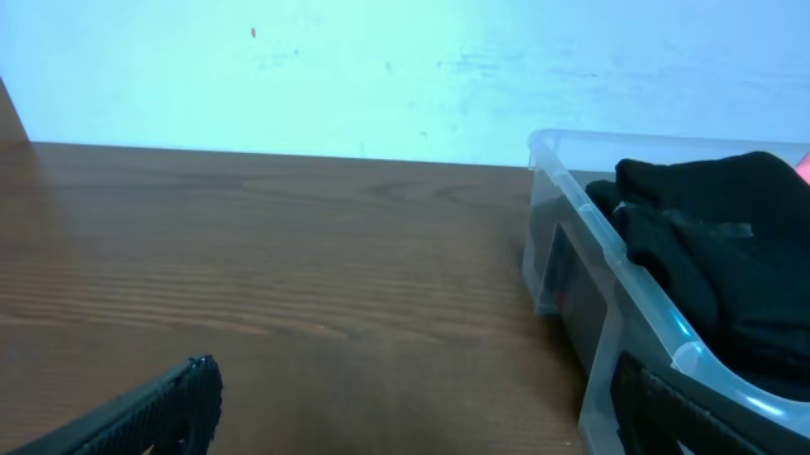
Along the direction of approach, how far does the black garment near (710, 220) lie ahead of the tips? (in cm) Number only. 14.2
Identify whether the black garment is left or right of the gripper in the image. right
